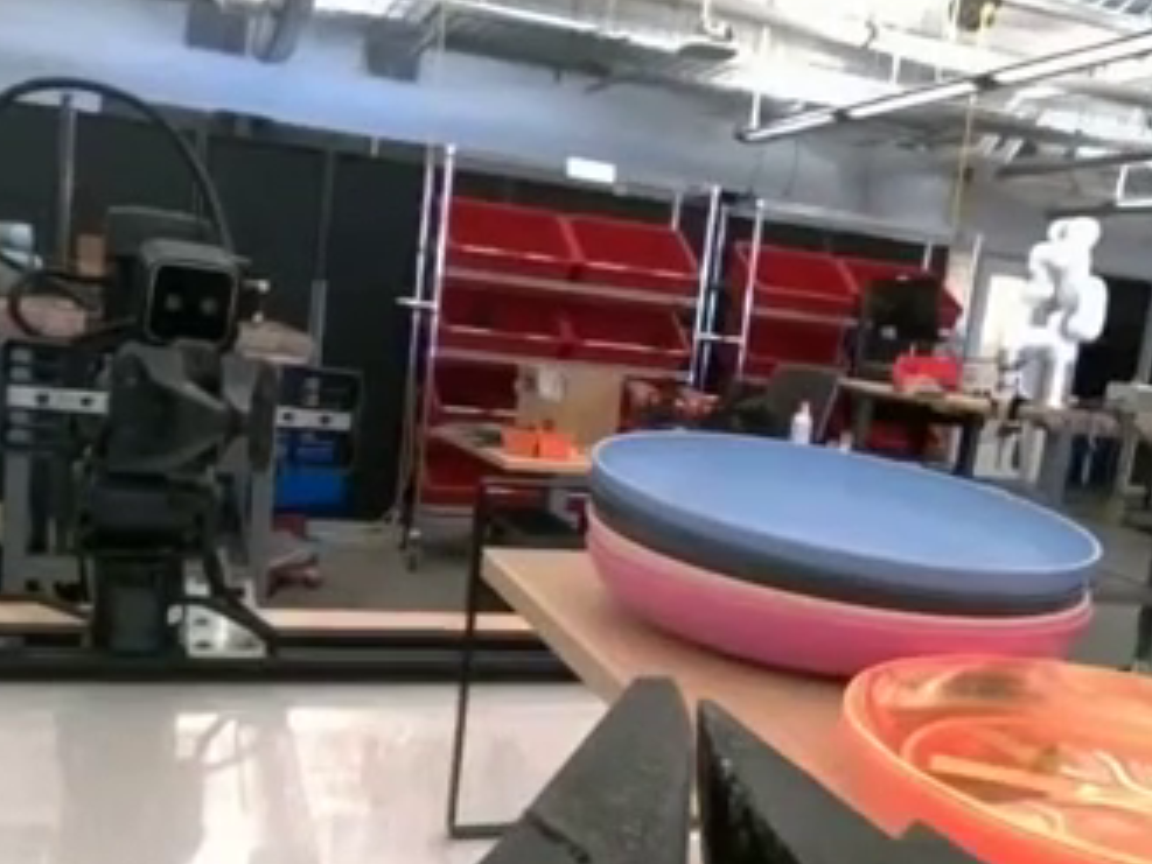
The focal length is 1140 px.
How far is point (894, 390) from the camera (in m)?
4.040
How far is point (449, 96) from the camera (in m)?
4.898
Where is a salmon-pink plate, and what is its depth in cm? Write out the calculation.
Position in the image: (803, 634)
Endpoints: (602, 580), (1058, 656)
Size in the image = sqrt((1058 - 602)^2 + (656 - 580)^2) = 462 px
Real size ≈ 15.7 cm
Depth = focal length * real size / size in the image = 1140 * 15.7 / 462 = 38.7 cm
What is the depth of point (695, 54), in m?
4.957
